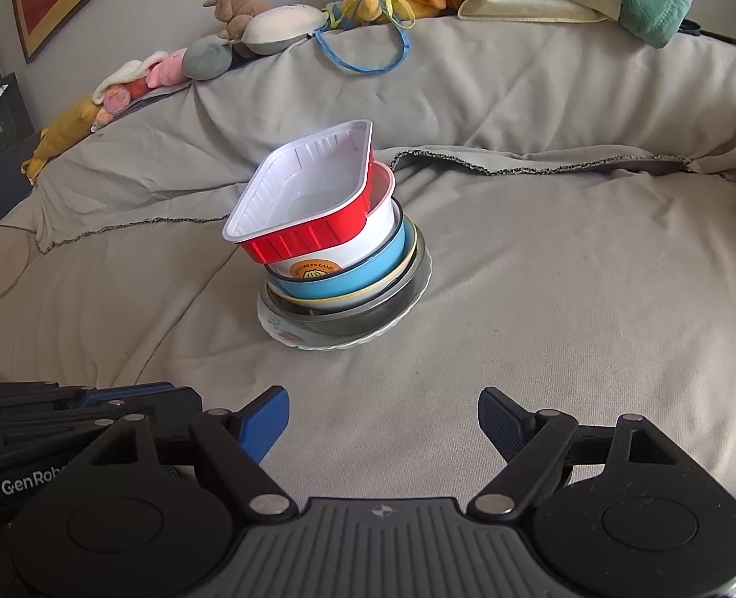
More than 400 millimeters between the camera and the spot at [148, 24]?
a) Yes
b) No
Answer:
a
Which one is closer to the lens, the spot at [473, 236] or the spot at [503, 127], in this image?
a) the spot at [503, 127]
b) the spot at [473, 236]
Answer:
b
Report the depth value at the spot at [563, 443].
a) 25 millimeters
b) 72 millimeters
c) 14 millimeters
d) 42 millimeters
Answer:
b
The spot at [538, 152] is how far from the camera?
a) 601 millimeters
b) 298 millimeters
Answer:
a
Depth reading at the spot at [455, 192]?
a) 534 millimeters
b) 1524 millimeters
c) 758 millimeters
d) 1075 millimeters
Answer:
a
